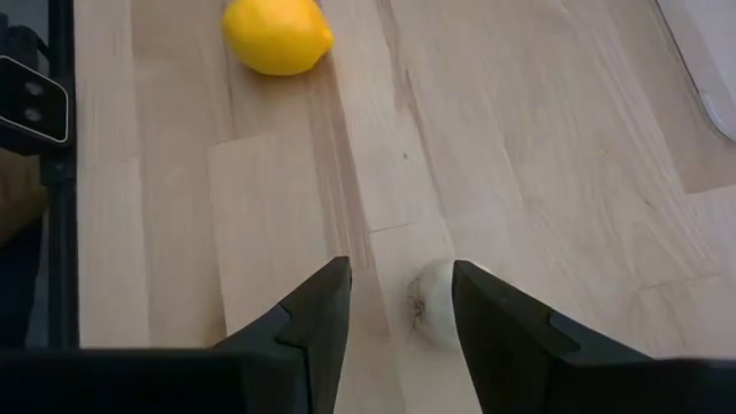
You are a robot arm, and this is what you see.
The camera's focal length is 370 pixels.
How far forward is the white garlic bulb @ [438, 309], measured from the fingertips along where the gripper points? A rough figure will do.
9 cm

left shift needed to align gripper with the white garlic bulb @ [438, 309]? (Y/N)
N

